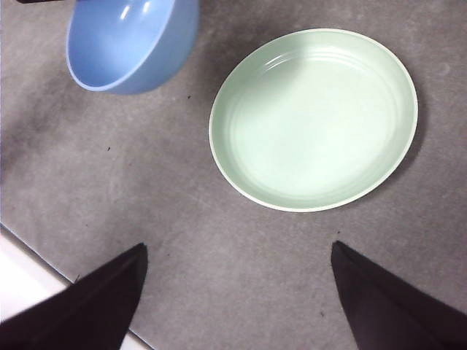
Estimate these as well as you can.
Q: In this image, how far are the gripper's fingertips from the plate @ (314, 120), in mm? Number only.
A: 245
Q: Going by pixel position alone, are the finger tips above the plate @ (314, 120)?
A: no
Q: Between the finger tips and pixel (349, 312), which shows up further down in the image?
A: pixel (349, 312)
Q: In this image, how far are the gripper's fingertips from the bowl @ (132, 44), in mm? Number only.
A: 285
